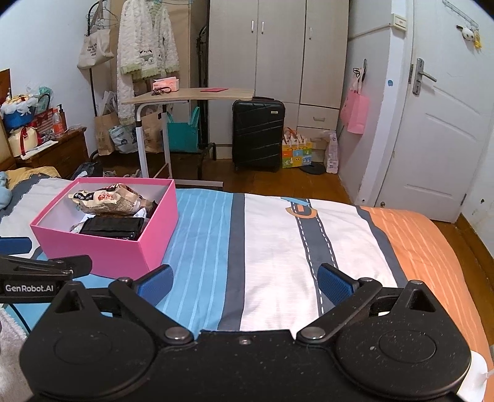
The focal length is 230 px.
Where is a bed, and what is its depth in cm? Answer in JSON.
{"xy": [278, 234], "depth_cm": 50.0}
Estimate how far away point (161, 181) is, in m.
0.482
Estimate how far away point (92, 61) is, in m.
1.143
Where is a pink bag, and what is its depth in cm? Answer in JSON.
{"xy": [357, 113], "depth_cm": 119.6}
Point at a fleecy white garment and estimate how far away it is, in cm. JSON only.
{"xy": [144, 52], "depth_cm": 107.8}
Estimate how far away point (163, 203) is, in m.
0.413
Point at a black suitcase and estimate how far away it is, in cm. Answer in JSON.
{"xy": [257, 135], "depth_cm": 152.8}
